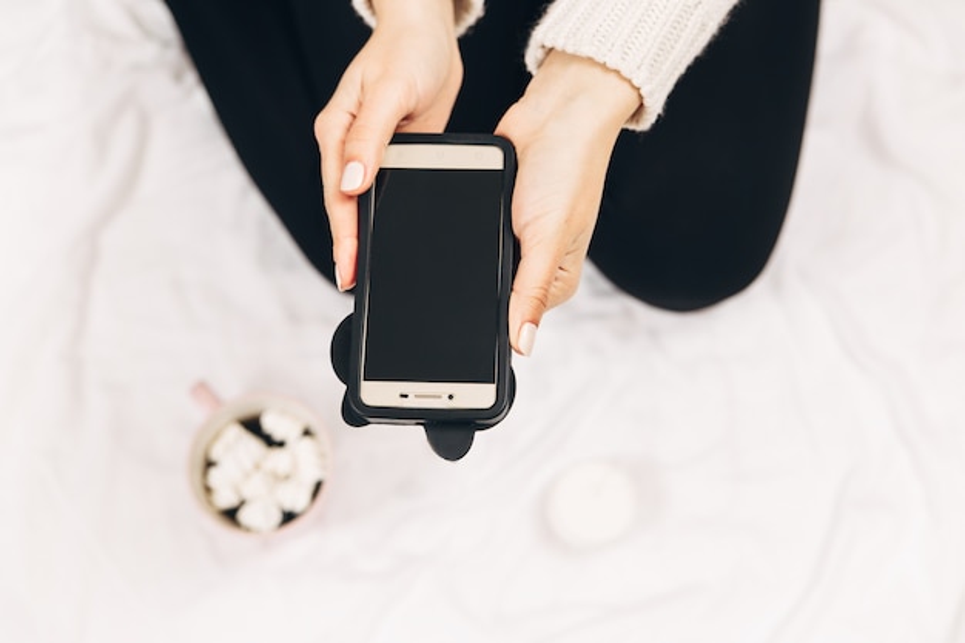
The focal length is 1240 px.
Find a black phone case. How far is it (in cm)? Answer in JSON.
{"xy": [350, 329], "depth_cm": 64.8}
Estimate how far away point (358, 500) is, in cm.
82.2
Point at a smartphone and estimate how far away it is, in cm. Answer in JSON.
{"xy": [435, 282], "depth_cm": 64.5}
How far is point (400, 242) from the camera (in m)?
0.649
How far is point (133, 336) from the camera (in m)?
0.843
